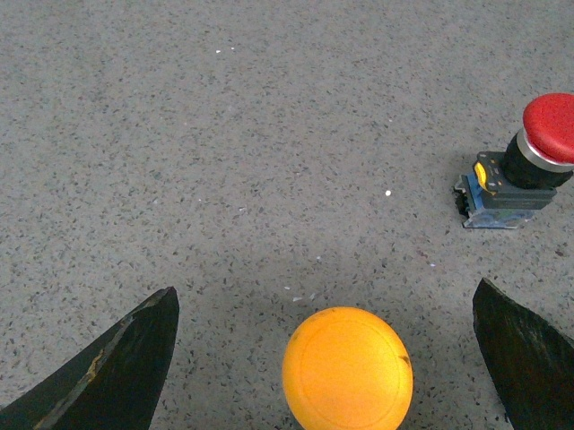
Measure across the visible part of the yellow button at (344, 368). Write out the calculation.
Actual size ≈ 3.6 cm
Edges: (282, 368), (412, 368)
Size in the image = 412 - 282 = 130 px
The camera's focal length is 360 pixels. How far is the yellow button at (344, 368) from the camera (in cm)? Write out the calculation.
Depth = focal length · actual size / size in the image = 360 · 3.6 / 130 = 10.0 cm
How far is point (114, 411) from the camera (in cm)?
7.0
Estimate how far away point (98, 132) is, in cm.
23.5
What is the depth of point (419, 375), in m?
0.17
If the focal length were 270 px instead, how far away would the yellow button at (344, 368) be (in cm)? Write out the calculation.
Depth = focal length · actual size / size in the image = 270 · 3.6 / 130 = 7.5 cm
